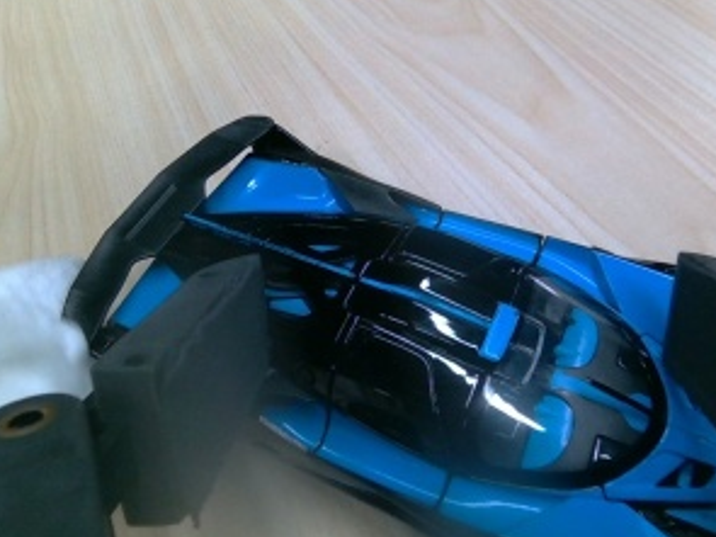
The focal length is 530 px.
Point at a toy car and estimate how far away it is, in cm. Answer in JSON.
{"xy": [469, 387], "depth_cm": 9.2}
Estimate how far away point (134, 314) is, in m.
0.104
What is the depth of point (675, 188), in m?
0.153
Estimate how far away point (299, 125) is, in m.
0.183
